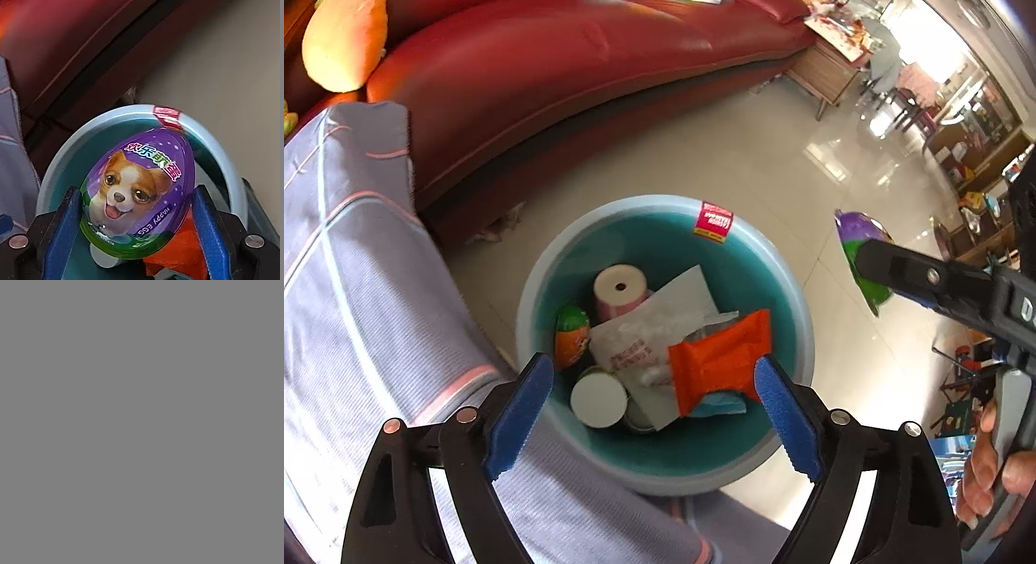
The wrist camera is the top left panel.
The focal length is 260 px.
Where along the depth axis is pixel <27, 278>, counting from the camera (inches)? Number only.
2.5
Where along the depth axis is the purple toy egg at <141, 189>, counting from the camera (inches)? Number only.
4.3
Where along the depth axis is pixel <160, 215>, counting from the camera (inches)? Number only.
4.3
Where along the depth axis is pixel <41, 253>, counting from the camera (inches)? Number only.
2.8
Where along the depth axis is pixel <157, 175>, counting from the camera (inches)? Number only.
4.4
Where along the depth axis is pixel <188, 154>, counting from the camera (inches)? Number only.
5.1
Distance of pixel <58, 136> from the lens (inches)? Number only.
26.3
Straight-line distance, pixel <74, 71> to the purple toy egg at <141, 189> (inches)? Number only.
18.6
